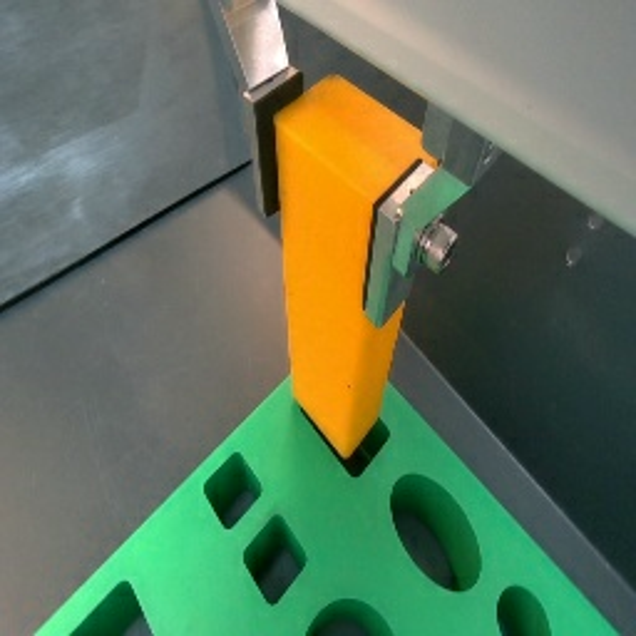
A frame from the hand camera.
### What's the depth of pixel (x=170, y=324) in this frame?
34.6 centimeters from the camera.

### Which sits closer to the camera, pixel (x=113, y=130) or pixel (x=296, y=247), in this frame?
Pixel (x=296, y=247) is in front.

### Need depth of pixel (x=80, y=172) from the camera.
Roughly 37.7 centimeters.

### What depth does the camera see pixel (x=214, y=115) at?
Maybe 43.5 centimeters.

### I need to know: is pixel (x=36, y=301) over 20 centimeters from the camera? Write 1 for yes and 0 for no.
1

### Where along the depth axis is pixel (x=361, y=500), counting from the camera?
That's 22.6 centimeters.

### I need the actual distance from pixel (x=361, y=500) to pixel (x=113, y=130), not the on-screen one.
Around 36.0 centimeters.

